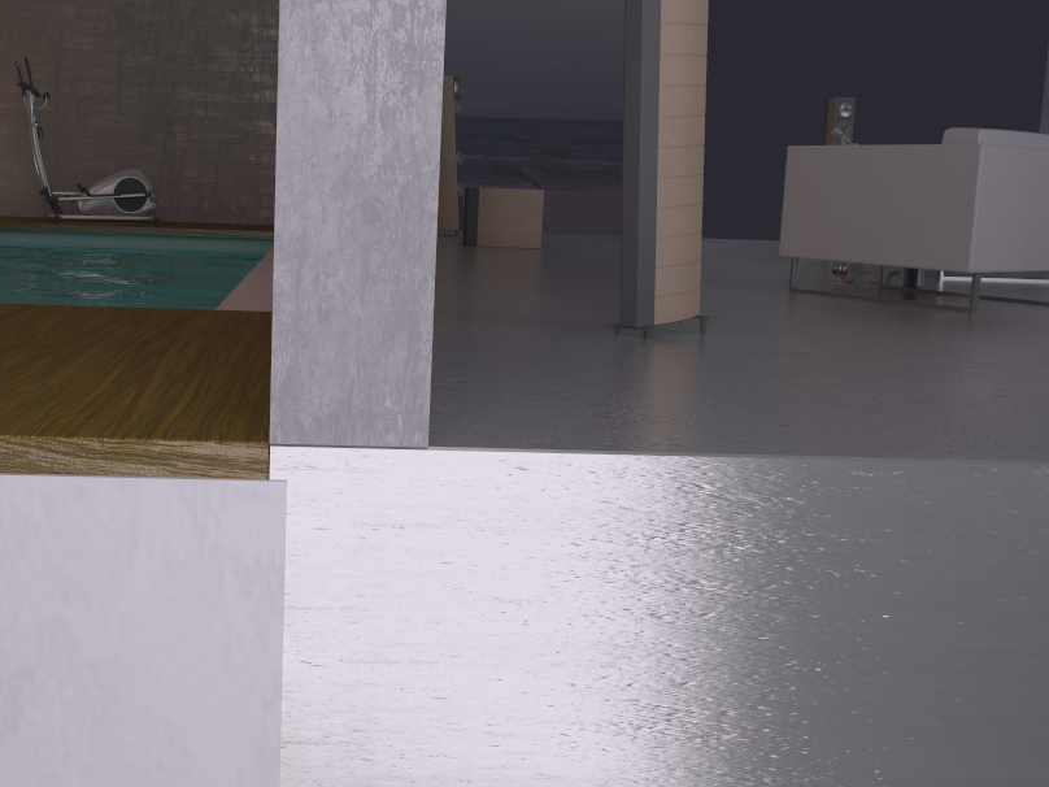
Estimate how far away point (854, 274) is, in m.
6.484
